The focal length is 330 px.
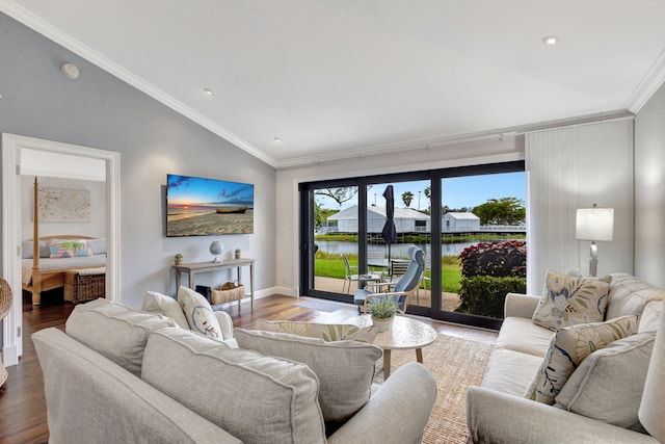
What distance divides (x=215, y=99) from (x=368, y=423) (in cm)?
389

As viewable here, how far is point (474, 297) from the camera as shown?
13.1 ft

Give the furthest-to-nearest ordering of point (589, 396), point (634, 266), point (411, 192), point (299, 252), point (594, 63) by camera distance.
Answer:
1. point (299, 252)
2. point (411, 192)
3. point (634, 266)
4. point (594, 63)
5. point (589, 396)

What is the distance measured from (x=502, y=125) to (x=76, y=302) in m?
6.44

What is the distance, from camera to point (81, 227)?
6.38 metres

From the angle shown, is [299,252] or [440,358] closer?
[440,358]

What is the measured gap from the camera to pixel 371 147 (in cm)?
455

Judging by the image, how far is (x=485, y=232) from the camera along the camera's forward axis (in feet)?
12.8

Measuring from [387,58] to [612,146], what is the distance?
230cm

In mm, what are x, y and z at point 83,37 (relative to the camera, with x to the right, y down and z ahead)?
(-2441, -1804, 3207)

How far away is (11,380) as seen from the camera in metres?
2.61

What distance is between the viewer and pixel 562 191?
3.31 meters

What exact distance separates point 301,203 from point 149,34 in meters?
3.10

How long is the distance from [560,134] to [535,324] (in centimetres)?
199

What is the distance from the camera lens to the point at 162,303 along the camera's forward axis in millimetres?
1845

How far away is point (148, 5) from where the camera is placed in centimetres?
265

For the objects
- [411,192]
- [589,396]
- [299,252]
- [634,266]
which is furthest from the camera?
[299,252]

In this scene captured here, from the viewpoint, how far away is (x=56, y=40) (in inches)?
125

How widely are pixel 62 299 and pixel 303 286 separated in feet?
12.7

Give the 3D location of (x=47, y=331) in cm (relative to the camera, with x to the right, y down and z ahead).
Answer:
(-126, 48, 145)

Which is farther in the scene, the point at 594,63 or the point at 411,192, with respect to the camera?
the point at 411,192

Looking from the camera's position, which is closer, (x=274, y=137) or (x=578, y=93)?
(x=578, y=93)

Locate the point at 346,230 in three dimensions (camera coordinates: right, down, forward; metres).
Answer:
(0.22, 0.13, 5.16)
